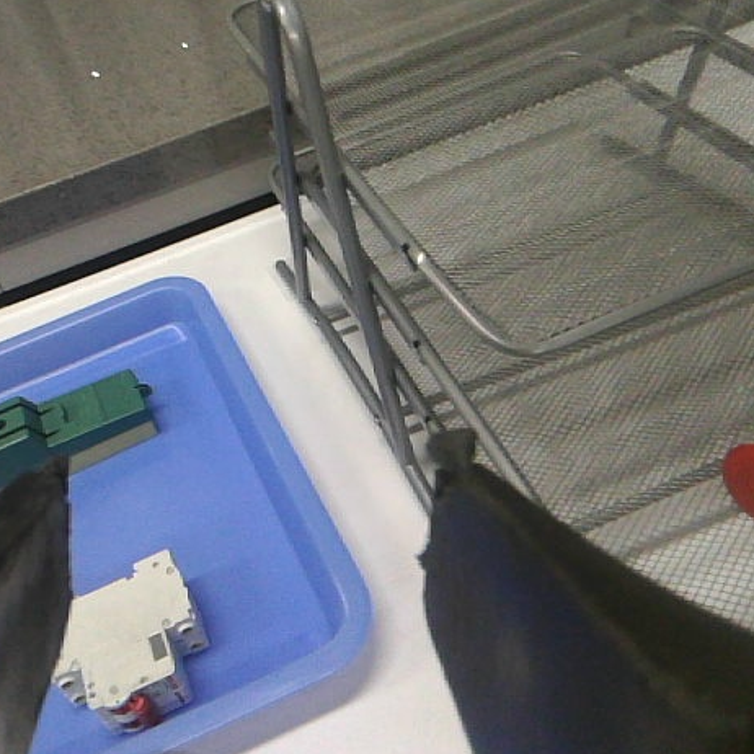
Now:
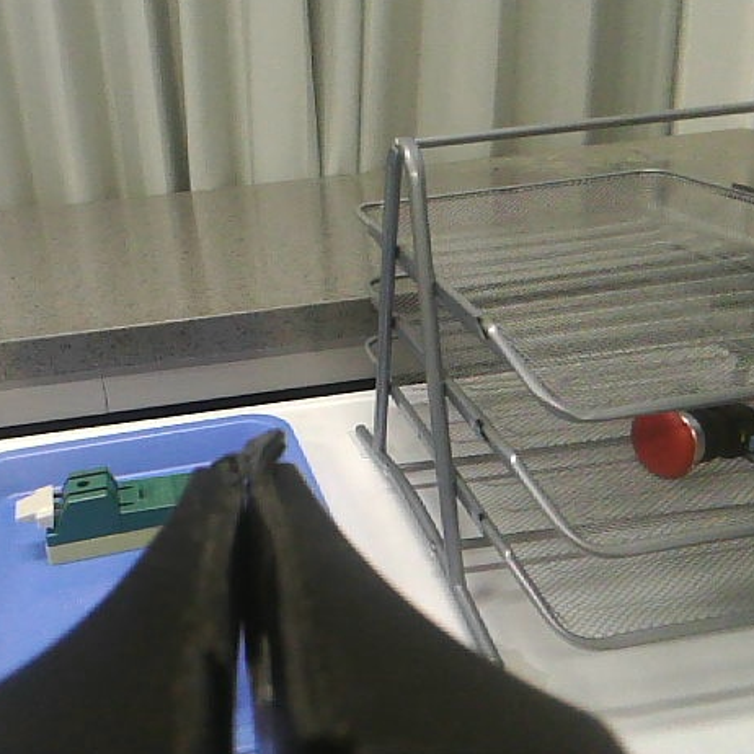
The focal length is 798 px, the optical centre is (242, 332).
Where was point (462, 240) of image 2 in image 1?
[359, 36]
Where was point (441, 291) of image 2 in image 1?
[352, 187]
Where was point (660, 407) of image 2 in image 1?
[612, 324]
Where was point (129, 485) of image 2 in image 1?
[50, 407]
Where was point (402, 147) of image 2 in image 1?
[274, 2]
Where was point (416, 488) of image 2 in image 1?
[344, 337]
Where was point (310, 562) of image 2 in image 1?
on the gripper
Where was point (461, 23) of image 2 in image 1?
out of view
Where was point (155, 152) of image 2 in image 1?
out of view
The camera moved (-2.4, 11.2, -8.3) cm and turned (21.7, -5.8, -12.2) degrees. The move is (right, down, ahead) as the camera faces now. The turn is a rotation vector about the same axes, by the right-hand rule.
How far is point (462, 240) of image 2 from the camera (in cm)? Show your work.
Same point in image 1: (359, 36)
Lens distortion: small
With the camera's turn undone = (359, 36) rotated by (-21.7, 5.8, 12.2) degrees = (461, 384)
Parallax in y = 384 - 240 = 144 px
Pixels from centre = 384 - 332 = 52 px
Depth = (focal length · move down - pixels from centre · move ahead) / parallax = (798 · 11.2 - 52 · (-8.3)) / 144 = (8937.6 - (-431.6)) / 144 = 9369.2 / 144 = 65.1 cm
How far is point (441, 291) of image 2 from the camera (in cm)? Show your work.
Same point in image 1: (352, 187)
Lens distortion: small
With the camera's turn undone = (352, 187) rotated by (-21.7, 5.8, 12.2) degrees = (434, 528)
Parallax in y = 528 - 291 = 237 px
Pixels from centre = 528 - 332 = 196 px
Depth = (focal length · move down - pixels from centre · move ahead) / parallax = (798 · 11.2 - 196 · (-8.3)) / 237 = (8937.6 - (-1626.8)) / 237 = 10564.4 / 237 = 44.6 cm
